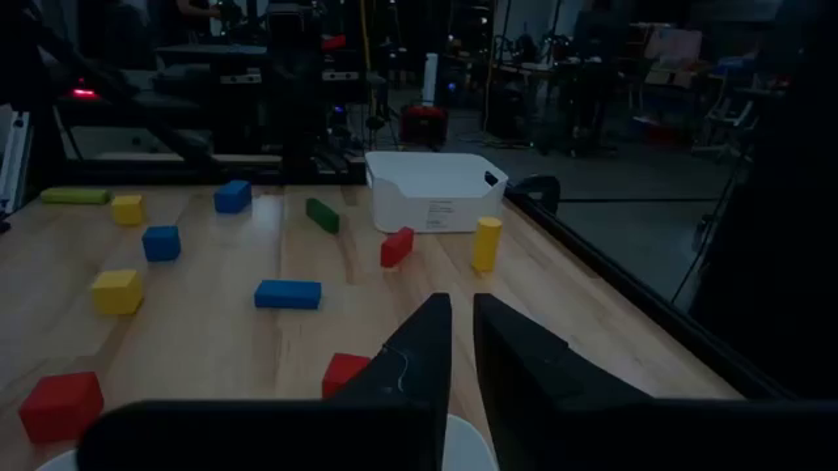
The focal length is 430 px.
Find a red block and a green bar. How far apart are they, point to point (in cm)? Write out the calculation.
Red block: pixel (59, 410), depth ≈ 25.8 cm
Green bar: pixel (324, 216), depth ≈ 58.4 cm
Difference across the image ≈ 16.0 cm
Depth difference = 58.4 - 25.8 = 32.6 cm
Total distance = sqrt(difference across the image^2 + depth difference^2) = sqrt(16.0^2 + 32.6^2) = 36.3 cm
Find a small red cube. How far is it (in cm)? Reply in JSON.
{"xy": [397, 246], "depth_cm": 50.9}
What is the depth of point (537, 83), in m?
4.878
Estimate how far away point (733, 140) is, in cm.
482.6
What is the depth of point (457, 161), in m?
0.697
